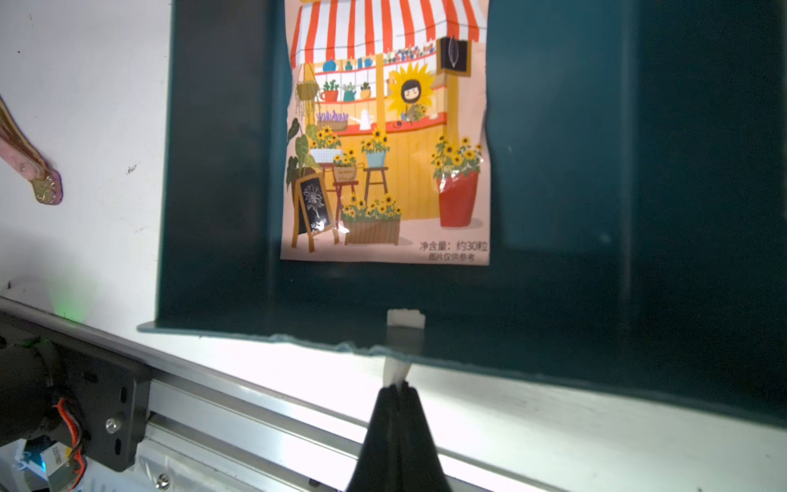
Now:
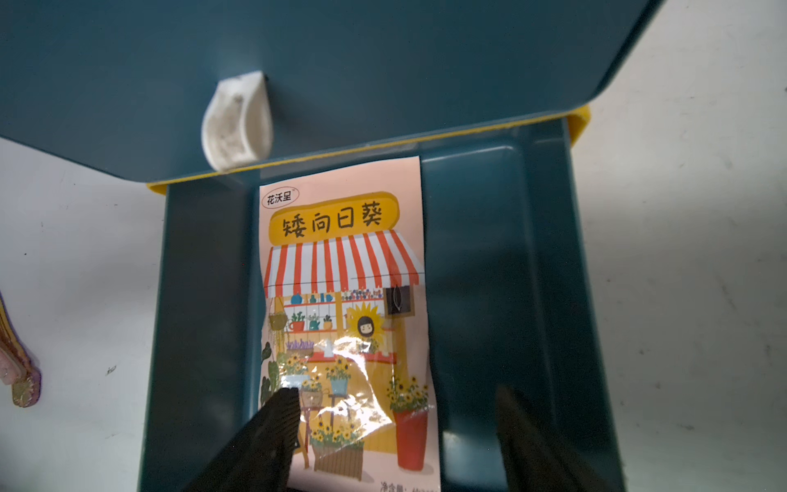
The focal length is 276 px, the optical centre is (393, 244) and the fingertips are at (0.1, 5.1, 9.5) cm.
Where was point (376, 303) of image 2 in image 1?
[426, 60]
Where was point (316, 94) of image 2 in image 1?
out of view
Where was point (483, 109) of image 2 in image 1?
out of view
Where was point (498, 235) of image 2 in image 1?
out of view
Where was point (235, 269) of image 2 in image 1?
[258, 37]
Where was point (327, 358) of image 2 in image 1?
[363, 131]
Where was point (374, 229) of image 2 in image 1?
out of view
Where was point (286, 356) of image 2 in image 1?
[316, 128]
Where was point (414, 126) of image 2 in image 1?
out of view
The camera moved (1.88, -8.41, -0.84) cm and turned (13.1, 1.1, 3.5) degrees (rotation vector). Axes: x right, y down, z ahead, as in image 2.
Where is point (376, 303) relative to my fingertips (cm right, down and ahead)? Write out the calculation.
In image 1: (426, 60)
Lens distortion: small, but non-square pixels can throw off triangulation
Estimated depth ≈ 16.0 cm
Right of the camera ≈ -1.0 cm
Down from the camera ≈ 3.2 cm
Offset = (right, down, depth) - fingertips = (-1.0, 3.2, 16.0) - (0.1, 5.1, 9.5) = (-1.1, -1.9, 6.5) cm
Between the fingers? no
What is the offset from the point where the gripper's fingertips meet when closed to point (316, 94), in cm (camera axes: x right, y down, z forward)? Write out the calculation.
In image 1: out of view, so can't triangulate
Estimated depth ≈ 7.6 cm
Right of the camera ≈ -2.1 cm
Down from the camera ≈ -3.9 cm
Offset = (right, down, depth) - fingertips = (-2.1, -3.9, 7.6) - (0.1, 5.1, 9.5) = (-2.2, -9.0, -1.9) cm
Between the fingers? no
